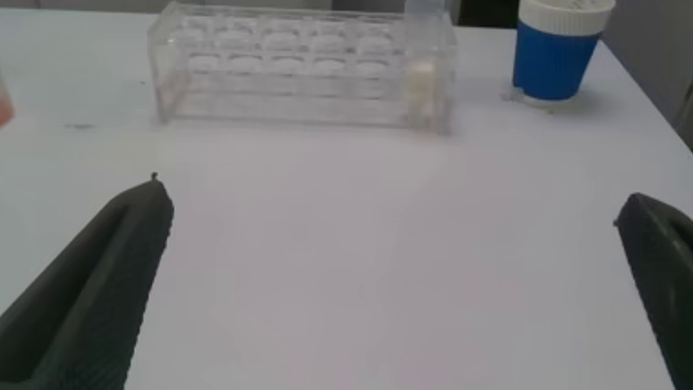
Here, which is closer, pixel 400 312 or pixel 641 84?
pixel 400 312

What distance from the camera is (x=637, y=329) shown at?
324mm

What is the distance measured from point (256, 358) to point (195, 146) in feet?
0.702

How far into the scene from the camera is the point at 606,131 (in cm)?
49.8

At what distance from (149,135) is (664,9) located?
4.773 ft

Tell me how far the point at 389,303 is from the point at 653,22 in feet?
4.878

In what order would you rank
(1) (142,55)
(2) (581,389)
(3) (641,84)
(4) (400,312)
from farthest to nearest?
(3) (641,84) > (1) (142,55) > (4) (400,312) > (2) (581,389)

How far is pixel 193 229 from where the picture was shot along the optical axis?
1.248 ft

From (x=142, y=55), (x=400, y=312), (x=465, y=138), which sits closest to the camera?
(x=400, y=312)

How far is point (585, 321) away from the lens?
1.073ft

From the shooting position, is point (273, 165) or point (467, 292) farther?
point (273, 165)

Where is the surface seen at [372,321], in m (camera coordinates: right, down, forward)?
(0.014, 0.071, 0.323)

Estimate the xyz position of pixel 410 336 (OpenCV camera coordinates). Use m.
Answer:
(0.035, 0.077, 0.315)

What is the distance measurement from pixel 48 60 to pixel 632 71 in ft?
4.852

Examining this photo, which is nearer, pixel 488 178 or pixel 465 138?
pixel 488 178

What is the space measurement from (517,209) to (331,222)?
13.0 cm

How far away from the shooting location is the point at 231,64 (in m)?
0.464

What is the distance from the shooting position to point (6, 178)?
1.379 ft

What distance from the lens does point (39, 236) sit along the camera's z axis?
37.1cm

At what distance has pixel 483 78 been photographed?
57.3cm

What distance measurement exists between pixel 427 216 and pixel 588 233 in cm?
10.7

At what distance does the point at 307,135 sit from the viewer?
47.7 centimetres

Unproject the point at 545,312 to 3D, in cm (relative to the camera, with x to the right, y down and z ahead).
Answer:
(11.3, 6.8, 33.2)
